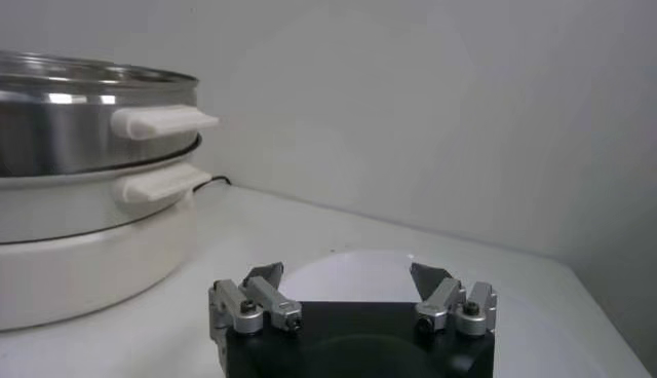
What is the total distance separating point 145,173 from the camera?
12.31 inches

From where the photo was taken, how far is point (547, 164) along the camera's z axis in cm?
51.5

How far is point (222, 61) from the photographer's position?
633 mm

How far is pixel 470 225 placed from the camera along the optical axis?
1.903ft

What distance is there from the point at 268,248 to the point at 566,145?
18.15 inches

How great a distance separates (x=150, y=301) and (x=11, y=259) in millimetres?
123

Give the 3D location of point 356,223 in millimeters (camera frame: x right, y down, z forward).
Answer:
(43, 53, 599)

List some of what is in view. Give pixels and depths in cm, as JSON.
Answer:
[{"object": "plate", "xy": [349, 279], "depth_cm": 41.1}]

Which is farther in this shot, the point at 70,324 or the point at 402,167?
the point at 402,167

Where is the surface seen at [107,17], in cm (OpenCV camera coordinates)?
(-45.8, -35.6, 68.7)

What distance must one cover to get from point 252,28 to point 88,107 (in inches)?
15.99

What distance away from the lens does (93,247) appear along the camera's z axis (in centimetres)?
29.9

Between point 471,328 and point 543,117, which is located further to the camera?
point 543,117

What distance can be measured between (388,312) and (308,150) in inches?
19.40

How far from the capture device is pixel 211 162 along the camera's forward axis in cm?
70.7

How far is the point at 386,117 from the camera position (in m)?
0.568

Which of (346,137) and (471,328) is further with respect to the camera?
(346,137)

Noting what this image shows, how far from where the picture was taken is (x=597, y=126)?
48.0 cm
